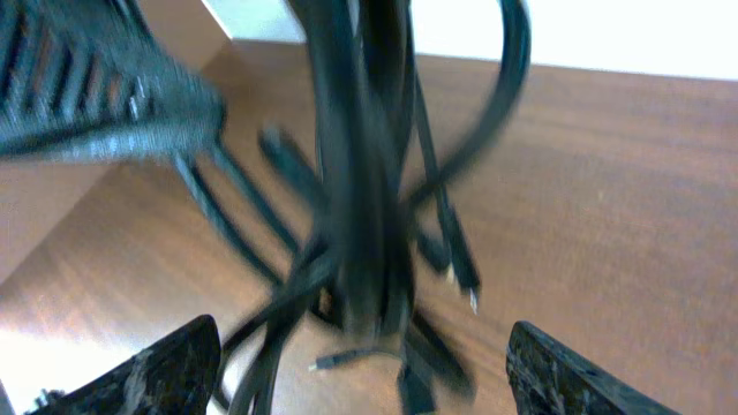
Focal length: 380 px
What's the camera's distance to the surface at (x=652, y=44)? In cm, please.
Roughly 44.0 centimetres from the viewpoint.

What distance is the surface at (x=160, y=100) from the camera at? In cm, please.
Its depth is about 9.7 centimetres.

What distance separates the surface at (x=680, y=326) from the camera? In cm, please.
I'd estimate 32.0 centimetres.

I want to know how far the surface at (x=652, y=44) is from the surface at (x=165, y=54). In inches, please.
The distance is about 21.4 inches.

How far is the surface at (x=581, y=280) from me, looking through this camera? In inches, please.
Looks like 14.5 inches.

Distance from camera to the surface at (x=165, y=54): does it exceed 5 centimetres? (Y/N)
Y

